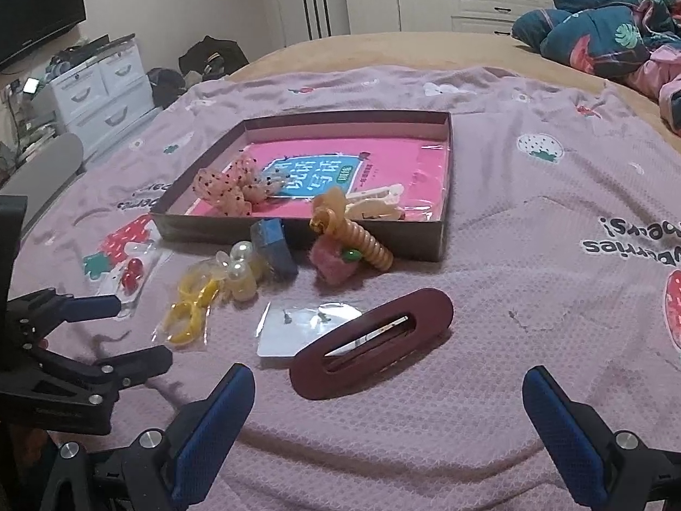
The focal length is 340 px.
The real-world width of the maroon clip at pixel (320, 376) is close to 3.3 centimeters.
In camera coordinates, the maroon clip at pixel (320, 376) has a depth of 18.8 centimeters.
The object referred to as the maroon clip at pixel (320, 376) is roughly 11.0 centimeters long.
